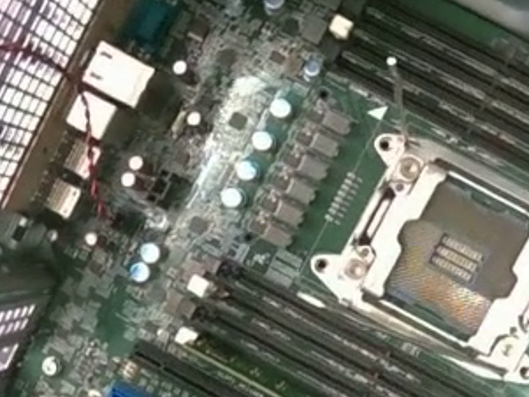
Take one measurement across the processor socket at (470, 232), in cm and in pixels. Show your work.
Physical size ≈ 7.5 cm
Endpoints: (416, 338), (500, 174)
Size in pixels = √((500 - 416)² + (338 - 174)²) = 184 px
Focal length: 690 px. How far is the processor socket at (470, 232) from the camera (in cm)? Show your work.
Depth = focal length · physical size / size in pixels = 690 · 7.5 / 184 = 28.1 cm
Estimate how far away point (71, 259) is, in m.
0.295
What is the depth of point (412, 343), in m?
0.282
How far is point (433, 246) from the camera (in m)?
0.283
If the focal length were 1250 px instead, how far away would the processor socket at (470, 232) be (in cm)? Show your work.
Depth = focal length · physical size / size in pixels = 1250 · 7.5 / 184 = 51.0 cm
